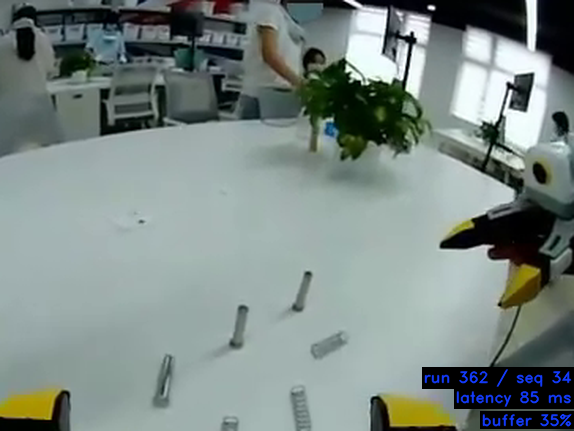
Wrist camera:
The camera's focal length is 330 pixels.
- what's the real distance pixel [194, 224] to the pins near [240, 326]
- 28.0 cm
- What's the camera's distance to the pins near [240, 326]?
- 33.7 cm
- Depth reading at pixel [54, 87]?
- 236.3 cm
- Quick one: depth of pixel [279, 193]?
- 77.1 cm
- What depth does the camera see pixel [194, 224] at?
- 57.2 cm
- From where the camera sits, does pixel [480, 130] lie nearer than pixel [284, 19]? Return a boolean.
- false
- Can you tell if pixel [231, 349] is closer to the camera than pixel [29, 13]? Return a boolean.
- true
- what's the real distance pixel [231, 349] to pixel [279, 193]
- 47.2 cm
